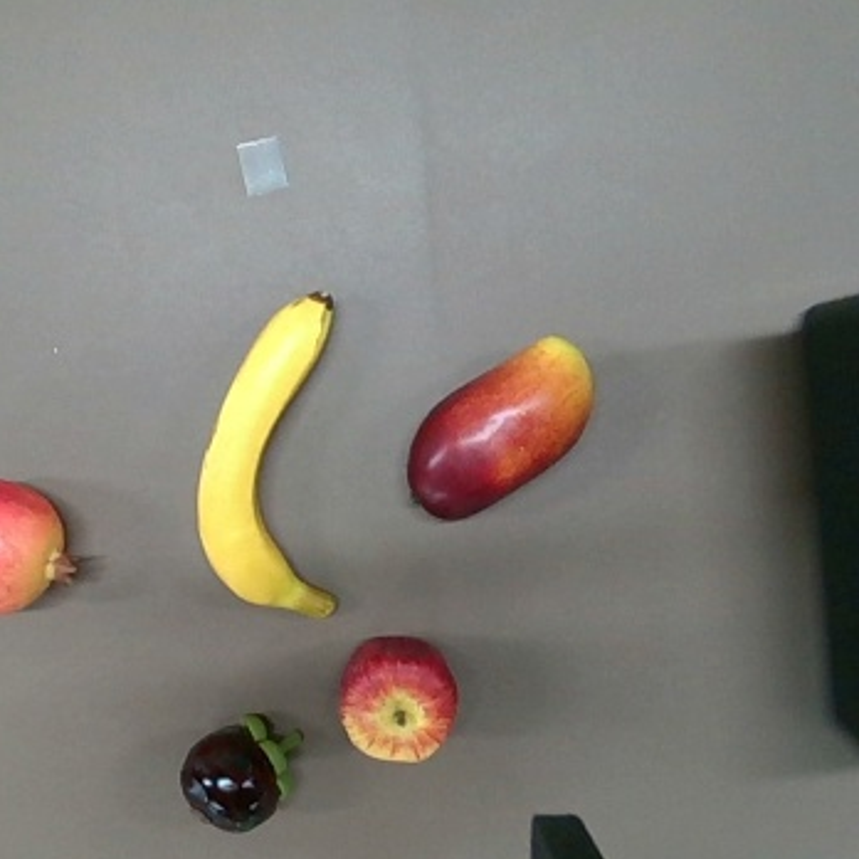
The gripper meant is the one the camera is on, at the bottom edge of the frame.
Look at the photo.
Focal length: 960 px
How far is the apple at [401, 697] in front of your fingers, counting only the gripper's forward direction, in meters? 0.368 m
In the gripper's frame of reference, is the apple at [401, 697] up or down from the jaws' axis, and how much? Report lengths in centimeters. 9.3 cm down
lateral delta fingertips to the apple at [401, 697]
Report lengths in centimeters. 5.7 cm to the right
